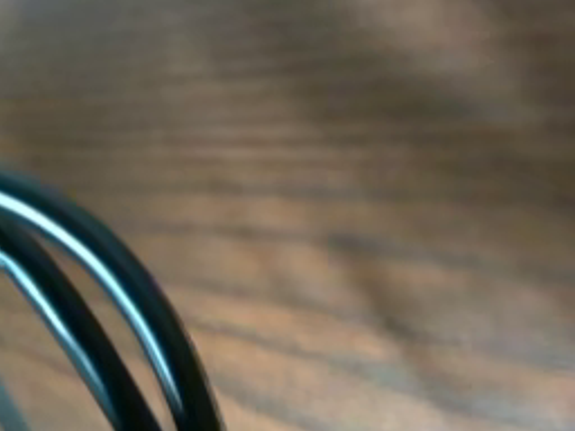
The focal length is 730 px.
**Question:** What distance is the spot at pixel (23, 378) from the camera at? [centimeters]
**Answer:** 24.1 centimeters.

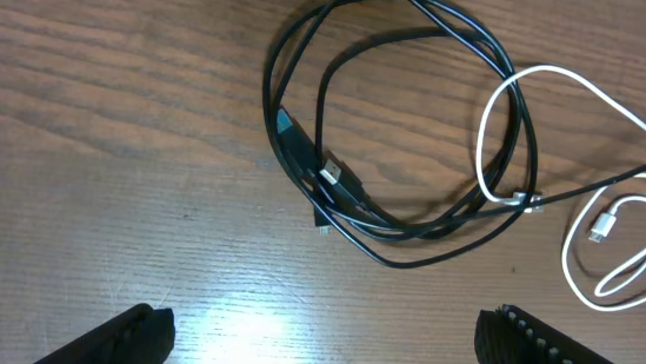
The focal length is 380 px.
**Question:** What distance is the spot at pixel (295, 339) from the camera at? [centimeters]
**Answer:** 25.9 centimeters.

